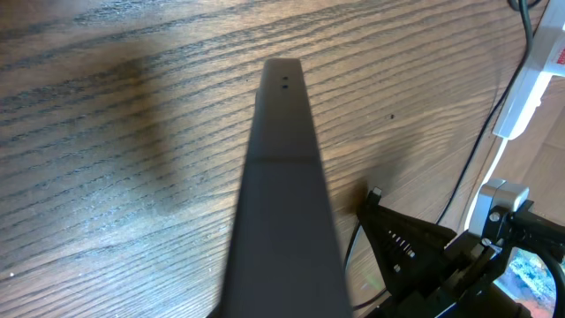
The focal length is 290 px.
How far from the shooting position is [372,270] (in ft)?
1.295

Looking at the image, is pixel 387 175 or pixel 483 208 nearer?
pixel 483 208

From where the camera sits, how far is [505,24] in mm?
295

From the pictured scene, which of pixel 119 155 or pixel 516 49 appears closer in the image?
pixel 119 155

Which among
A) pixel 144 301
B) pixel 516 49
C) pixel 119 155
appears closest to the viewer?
pixel 119 155

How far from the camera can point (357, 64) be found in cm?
19.4

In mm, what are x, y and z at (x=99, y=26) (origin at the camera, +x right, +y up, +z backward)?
(-68, 49, -105)

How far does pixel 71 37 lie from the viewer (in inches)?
4.02

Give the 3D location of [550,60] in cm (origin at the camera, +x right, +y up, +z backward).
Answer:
(31.7, 11.8, -33.7)

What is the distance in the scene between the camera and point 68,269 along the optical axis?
14.0 cm

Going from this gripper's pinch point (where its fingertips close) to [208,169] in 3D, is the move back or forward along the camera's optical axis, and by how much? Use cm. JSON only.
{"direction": "forward", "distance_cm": 6.7}

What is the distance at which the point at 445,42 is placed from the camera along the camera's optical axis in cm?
24.4

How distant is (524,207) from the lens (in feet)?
0.637

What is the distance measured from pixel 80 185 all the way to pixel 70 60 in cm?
5.4

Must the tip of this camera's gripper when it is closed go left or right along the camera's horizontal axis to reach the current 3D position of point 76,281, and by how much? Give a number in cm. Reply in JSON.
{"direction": "left", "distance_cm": 4.7}

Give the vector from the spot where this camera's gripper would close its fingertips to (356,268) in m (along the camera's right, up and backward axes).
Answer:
(0.092, -0.101, -0.261)

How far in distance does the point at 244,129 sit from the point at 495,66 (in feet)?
1.074

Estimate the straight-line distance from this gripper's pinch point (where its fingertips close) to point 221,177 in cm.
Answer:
8.6

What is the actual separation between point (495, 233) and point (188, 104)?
21.7 centimetres

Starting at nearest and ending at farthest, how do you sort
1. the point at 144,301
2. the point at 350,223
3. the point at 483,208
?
the point at 144,301 → the point at 483,208 → the point at 350,223

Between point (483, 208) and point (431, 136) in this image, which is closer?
point (483, 208)

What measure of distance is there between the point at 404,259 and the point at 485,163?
13.26 inches

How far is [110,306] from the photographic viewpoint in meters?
0.082

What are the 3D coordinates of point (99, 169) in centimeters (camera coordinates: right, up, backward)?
(-8.2, -0.4, -12.8)

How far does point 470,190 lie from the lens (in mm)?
501

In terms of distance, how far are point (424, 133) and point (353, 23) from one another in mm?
171

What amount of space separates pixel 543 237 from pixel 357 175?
0.132 metres
